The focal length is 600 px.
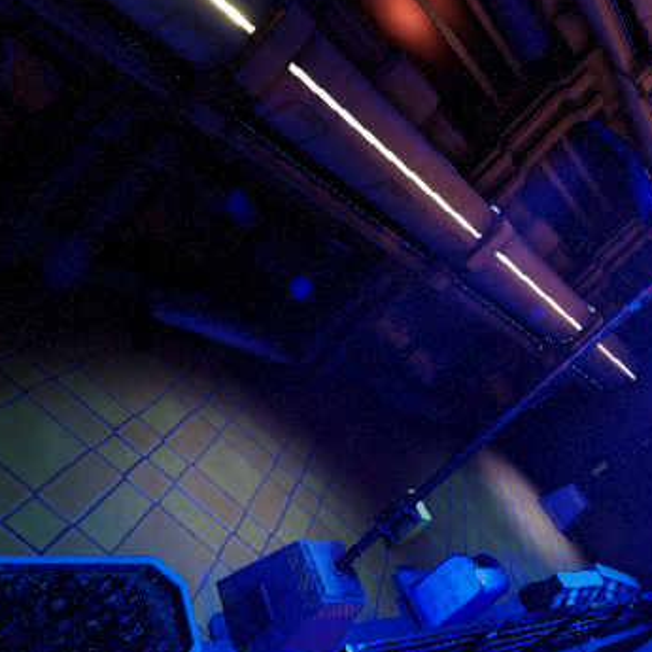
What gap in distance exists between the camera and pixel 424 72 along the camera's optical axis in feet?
28.2

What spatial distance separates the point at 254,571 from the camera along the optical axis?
258 inches

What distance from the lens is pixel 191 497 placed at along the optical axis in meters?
7.44

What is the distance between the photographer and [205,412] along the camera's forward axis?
8.81 metres

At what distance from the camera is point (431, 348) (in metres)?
13.7

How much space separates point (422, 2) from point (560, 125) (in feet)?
11.3

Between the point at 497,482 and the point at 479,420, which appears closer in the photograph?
the point at 497,482

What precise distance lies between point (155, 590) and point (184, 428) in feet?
10.2

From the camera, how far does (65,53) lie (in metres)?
6.83

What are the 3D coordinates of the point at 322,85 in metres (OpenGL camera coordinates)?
(0.00, 2.76, -6.95)

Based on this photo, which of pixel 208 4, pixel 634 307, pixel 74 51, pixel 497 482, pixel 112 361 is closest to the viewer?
pixel 634 307

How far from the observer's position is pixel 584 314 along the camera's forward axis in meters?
13.0

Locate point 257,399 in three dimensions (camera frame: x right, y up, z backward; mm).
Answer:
(-987, -1149, -10008)

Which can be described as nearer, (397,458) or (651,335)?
(397,458)

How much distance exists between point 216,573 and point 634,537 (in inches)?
537

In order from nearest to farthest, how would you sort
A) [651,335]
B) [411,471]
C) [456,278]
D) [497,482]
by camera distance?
[456,278] → [411,471] → [497,482] → [651,335]

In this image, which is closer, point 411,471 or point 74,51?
point 74,51

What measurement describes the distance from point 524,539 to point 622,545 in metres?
4.64

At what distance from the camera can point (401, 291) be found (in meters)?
11.0

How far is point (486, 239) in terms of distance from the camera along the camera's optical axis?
381 inches

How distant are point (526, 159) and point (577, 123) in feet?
4.91

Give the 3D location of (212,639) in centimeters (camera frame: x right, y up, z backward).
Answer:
(-101, -299, -621)

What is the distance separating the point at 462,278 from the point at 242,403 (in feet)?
14.7
